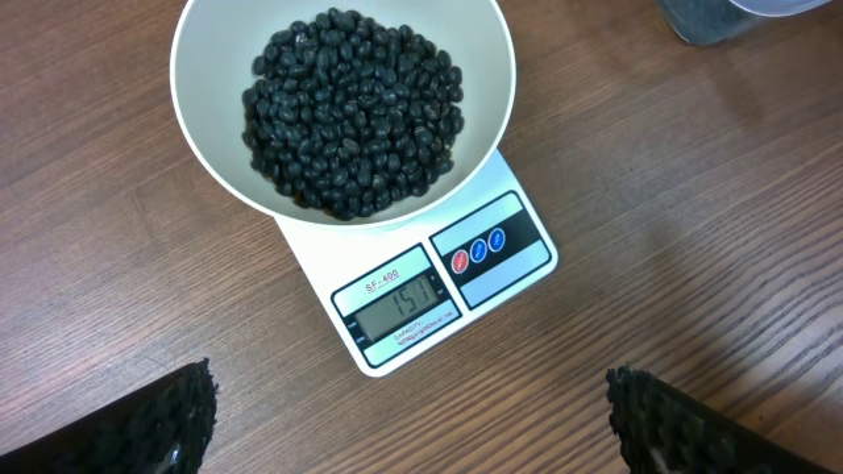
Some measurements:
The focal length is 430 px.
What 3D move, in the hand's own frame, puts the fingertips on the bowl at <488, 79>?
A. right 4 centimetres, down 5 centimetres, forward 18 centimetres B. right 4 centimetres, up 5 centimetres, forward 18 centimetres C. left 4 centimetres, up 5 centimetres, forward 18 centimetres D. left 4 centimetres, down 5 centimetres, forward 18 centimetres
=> B
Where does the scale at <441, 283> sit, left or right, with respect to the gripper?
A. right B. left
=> A
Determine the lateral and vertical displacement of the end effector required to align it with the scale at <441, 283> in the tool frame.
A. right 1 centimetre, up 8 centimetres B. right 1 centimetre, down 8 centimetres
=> B
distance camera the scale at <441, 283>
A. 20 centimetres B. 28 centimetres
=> B
